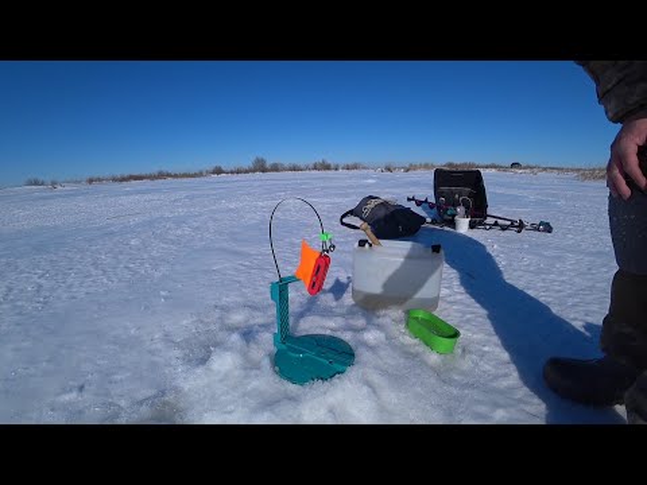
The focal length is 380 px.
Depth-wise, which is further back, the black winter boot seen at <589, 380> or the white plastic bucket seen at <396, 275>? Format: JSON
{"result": "white plastic bucket"}
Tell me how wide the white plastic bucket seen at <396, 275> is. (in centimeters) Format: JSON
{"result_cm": 31.8}
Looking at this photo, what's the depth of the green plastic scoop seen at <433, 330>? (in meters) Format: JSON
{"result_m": 1.230}
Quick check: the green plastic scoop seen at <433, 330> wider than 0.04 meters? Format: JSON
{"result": true}
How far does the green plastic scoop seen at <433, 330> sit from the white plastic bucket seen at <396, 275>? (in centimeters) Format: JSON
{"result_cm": 23.5}
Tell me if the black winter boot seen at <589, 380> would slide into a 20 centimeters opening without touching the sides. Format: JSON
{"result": true}
